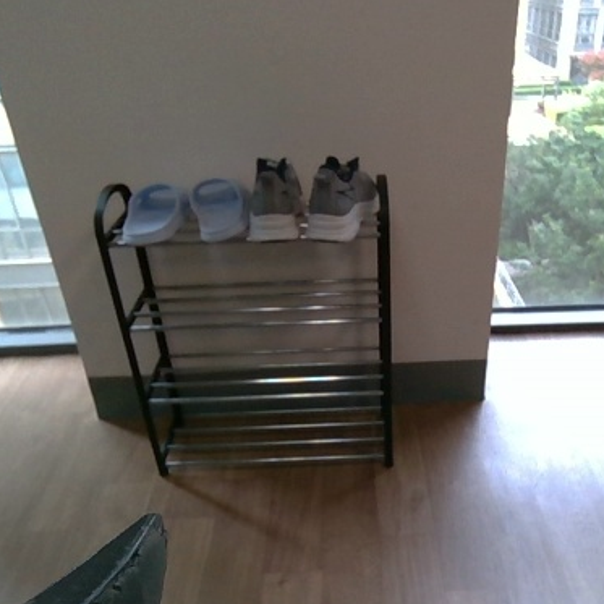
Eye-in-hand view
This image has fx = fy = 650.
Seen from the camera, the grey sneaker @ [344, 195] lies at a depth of 111.1cm.
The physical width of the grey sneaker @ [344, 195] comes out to 12.2cm.
